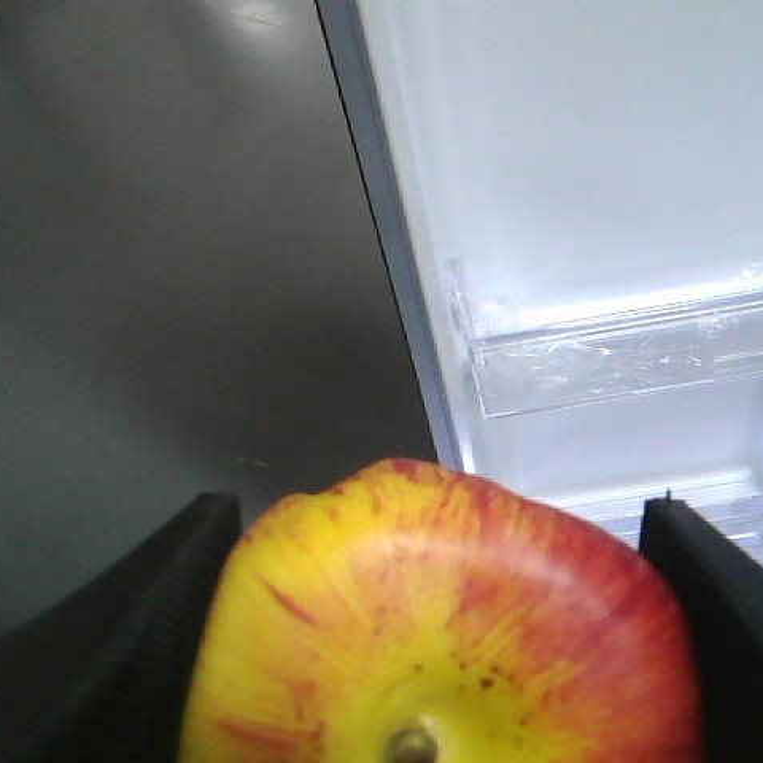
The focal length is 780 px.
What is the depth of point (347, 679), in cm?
8.7
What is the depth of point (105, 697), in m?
0.070
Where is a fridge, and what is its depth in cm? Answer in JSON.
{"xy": [663, 218], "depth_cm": 52.2}
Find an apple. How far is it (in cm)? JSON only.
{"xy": [412, 612], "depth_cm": 9.0}
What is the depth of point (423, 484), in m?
0.102
